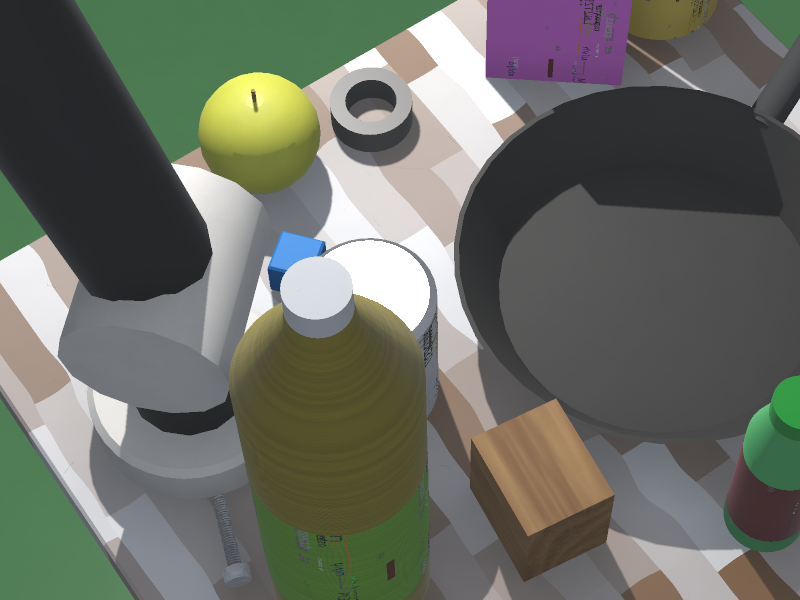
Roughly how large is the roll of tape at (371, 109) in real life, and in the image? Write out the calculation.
Real size ≈ 5.5 cm
Edge pixels: (371, 67), (371, 151)
Apparent size = 151 - 67 = 84 px
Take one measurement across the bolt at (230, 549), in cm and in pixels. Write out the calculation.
Real size ≈ 5.4 cm
Edge pixels: (217, 495), (240, 586)
Apparent size = √((240 - 217)² + (586 - 495)²) = 94 px
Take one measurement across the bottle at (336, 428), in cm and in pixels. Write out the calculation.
Real size ≈ 8.5 cm
Edge pixels: (238, 431), (426, 426)
Apparent size = √((426 - 238)² + (431 - 426)²) = 188 px
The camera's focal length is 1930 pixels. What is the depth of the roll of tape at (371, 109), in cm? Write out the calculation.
Distance from the camera = focal length · real size / apparent size = 1930 · 5.5 / 84 = 126.4 cm
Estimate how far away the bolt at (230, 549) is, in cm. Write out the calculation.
Distance from the camera = focal length · real size / apparent size = 1930 · 5.4 / 94 = 110.9 cm
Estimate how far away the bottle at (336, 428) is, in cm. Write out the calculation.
Distance from the camera = focal length · real size / apparent size = 1930 · 8.5 / 188 = 87.3 cm
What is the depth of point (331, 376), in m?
0.813
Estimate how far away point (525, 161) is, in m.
1.159
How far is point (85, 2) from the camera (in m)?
2.374
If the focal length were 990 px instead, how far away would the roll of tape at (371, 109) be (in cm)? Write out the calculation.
Distance from the camera = focal length · real size / apparent size = 990 · 5.5 / 84 = 64.8 cm
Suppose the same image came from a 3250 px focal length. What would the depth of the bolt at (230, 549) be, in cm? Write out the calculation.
Distance from the camera = focal length · real size / apparent size = 3250 · 5.4 / 94 = 186.7 cm
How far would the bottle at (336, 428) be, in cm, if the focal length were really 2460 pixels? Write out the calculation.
Distance from the camera = focal length · real size / apparent size = 2460 · 8.5 / 188 = 111.2 cm
